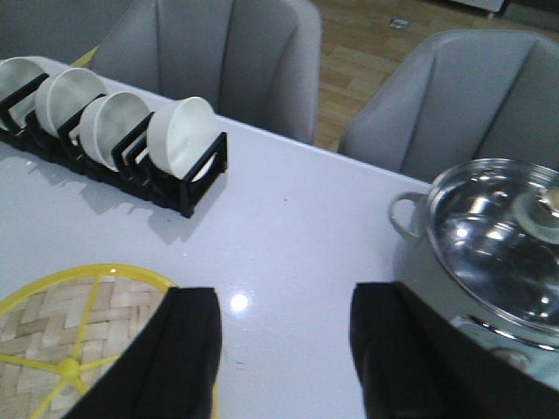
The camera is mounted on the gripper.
**depth of pixel (370, 318)
Report lengths in centimeters.**
9.6 cm

**For this image, determine the depth of pixel (480, 235). Report lengths in centimeters.**
48.3 cm

**What depth does the camera see pixel (551, 74) at? Report lengths in centimeters.**
71.5 cm

**How far into the scene is pixel (506, 374), counting from the camera? Report lengths in centimeters.**
7.2 cm

**How far apart, point to point, are pixel (226, 80) and pixel (63, 305)? Report lengths in centimeters.**
62.3 cm

**Report the depth value at pixel (226, 80). Report lengths in centimeters.**
89.4 cm

**From the camera, how far is pixel (34, 338)? Report lengths in centimeters.**
35.5 cm

**Report the depth value at pixel (63, 305). Report lengths in centimeters.**
37.8 cm

